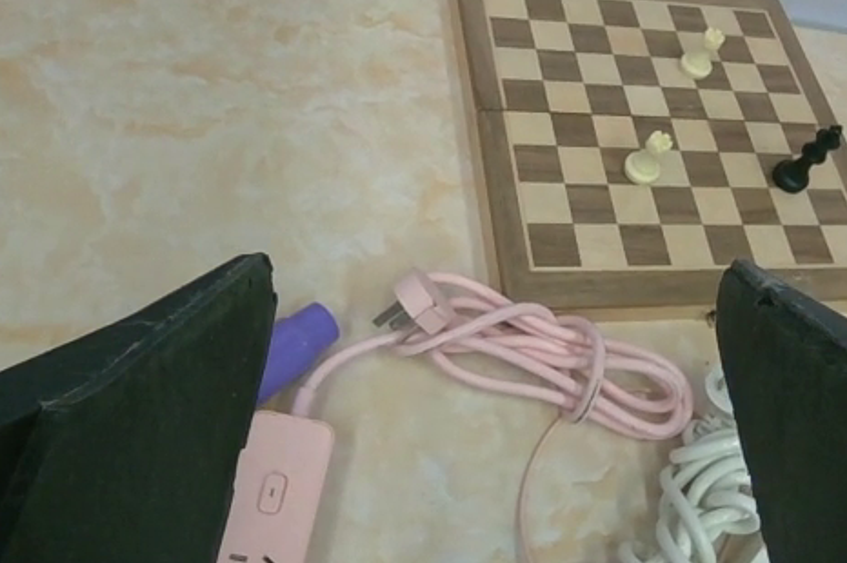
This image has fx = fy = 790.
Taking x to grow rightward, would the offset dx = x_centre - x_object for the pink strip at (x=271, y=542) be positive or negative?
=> Positive.
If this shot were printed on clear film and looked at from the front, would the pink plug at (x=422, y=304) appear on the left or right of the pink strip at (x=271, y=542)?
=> Right.
